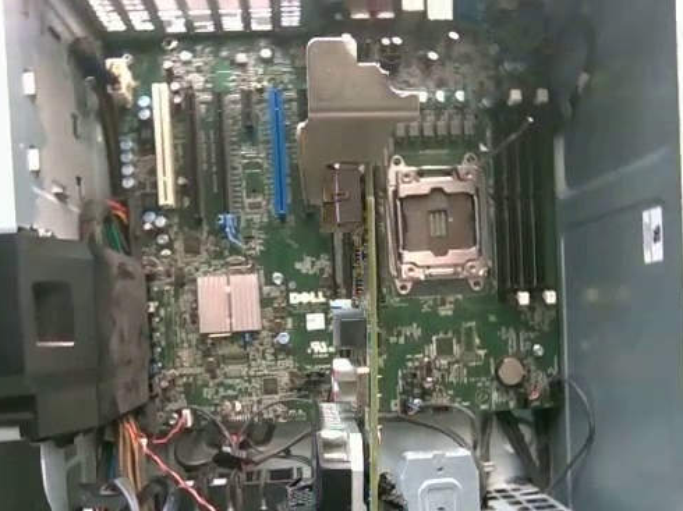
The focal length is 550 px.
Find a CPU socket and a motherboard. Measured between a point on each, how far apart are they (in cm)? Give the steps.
CPU socket: pixel (438, 201), depth: about 40.7 cm
Motherboard: pixel (258, 301), depth: about 40.0 cm
Gap across the image: about 15.2 cm
Depth gap = 40.7 - 40.0 = 0.7 cm
Total distance = sqrt(gap across the image^2 + depth gap^2) = sqrt(15.2^2 + 0.7^2) = 15.2 cm
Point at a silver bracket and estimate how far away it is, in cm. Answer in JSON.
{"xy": [354, 110], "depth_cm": 12.8}
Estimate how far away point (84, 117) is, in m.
0.35
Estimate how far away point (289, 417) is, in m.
0.41
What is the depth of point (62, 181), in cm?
31.4
